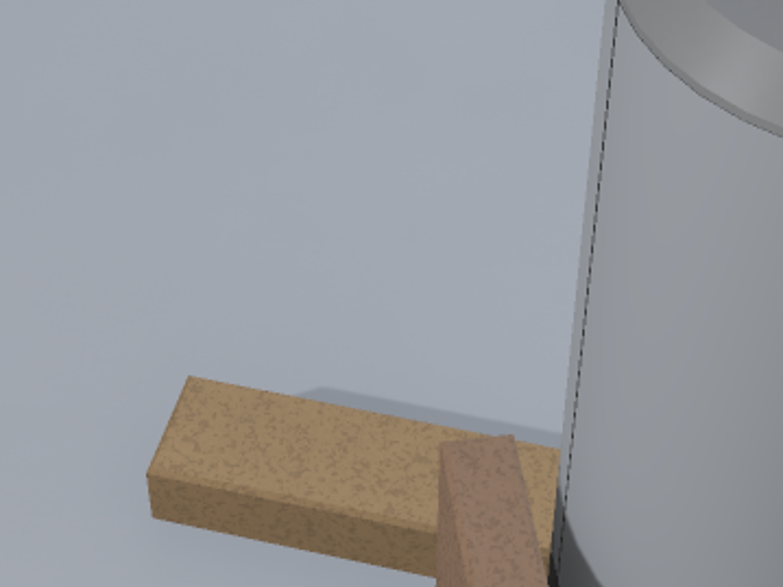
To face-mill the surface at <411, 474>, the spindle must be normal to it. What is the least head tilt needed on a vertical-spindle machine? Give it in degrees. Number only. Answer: 0
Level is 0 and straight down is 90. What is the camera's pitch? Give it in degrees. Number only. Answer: 46
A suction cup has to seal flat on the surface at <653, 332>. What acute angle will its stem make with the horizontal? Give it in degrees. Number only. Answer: 0
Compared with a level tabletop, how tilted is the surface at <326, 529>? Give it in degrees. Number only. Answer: 90
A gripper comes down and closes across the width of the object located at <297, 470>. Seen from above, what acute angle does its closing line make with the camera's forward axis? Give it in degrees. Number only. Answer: 14
